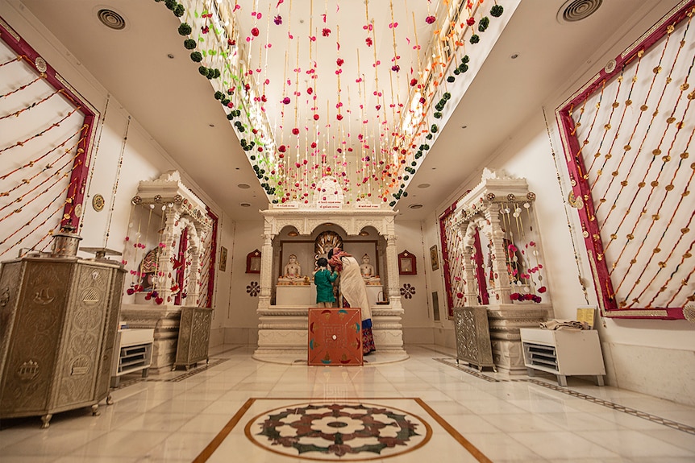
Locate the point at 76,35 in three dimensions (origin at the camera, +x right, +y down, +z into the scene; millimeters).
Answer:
(-3029, -2194, 3568)

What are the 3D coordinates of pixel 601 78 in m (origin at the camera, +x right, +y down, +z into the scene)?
(2.97, -1.79, 3.72)

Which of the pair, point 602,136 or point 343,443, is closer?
point 343,443

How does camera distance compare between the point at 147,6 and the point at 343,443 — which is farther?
the point at 147,6

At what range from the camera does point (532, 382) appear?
147 inches

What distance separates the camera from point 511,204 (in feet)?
16.9

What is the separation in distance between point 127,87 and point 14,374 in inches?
144

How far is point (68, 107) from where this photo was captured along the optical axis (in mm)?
3803

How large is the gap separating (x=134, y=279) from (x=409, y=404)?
15.0 feet

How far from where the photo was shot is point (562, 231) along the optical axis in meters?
4.38

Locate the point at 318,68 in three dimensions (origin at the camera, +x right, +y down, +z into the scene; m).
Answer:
(-0.60, -3.36, 6.55)

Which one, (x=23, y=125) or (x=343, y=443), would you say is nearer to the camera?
(x=343, y=443)

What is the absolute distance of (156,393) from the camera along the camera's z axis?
333 cm

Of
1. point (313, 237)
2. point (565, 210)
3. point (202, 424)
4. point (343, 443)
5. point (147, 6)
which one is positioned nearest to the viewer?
point (343, 443)

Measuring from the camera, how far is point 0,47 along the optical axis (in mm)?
2965

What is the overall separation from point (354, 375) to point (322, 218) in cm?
400

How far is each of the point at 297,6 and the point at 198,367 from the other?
240 inches

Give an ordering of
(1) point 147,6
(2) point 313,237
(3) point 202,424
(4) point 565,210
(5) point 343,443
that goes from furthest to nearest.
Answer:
(2) point 313,237 → (4) point 565,210 → (1) point 147,6 → (3) point 202,424 → (5) point 343,443

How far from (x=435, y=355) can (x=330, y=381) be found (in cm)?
324

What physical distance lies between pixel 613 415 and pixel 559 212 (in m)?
2.72

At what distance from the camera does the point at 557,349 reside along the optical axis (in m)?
3.61

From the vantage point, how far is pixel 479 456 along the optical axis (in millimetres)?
1764

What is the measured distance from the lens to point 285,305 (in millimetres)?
6926
